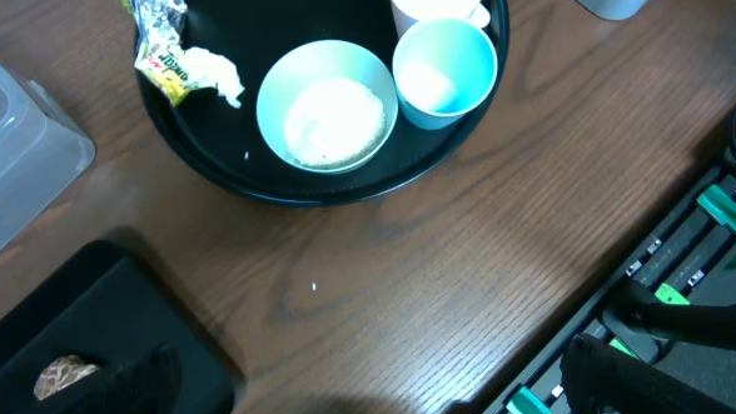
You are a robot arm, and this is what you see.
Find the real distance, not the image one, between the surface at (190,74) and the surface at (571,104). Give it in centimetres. 35.7
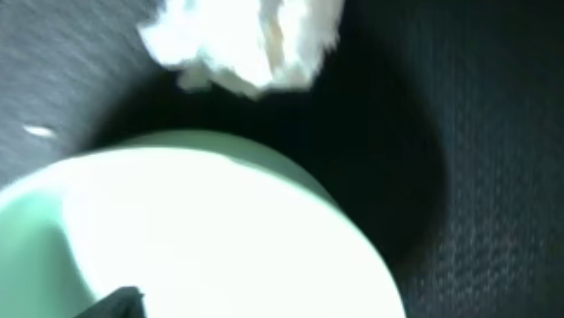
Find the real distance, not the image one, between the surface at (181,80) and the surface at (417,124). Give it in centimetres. 7.3
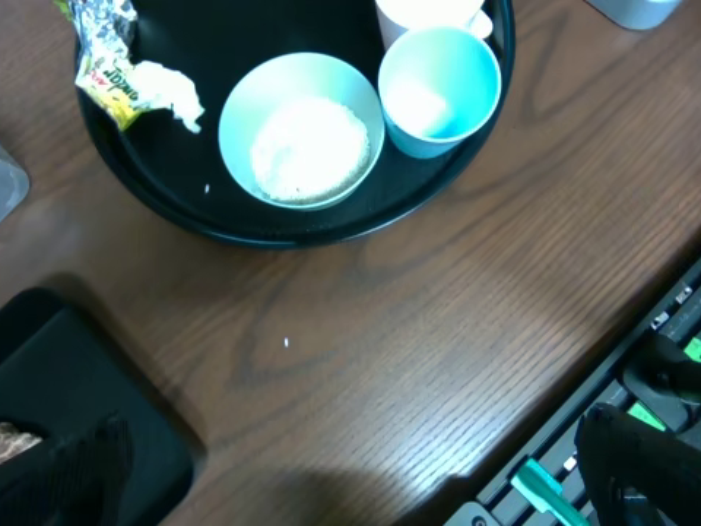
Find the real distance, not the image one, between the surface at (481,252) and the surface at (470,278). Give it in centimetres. 2.2
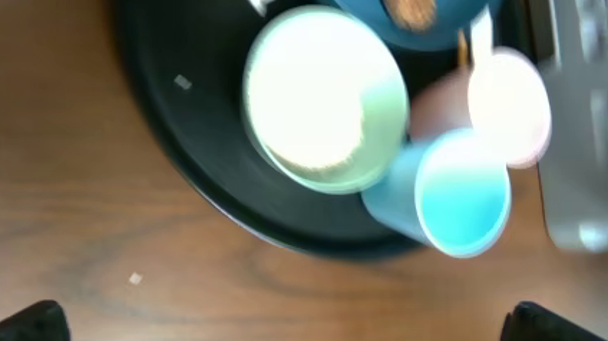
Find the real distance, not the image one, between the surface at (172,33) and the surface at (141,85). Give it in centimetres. 4.3
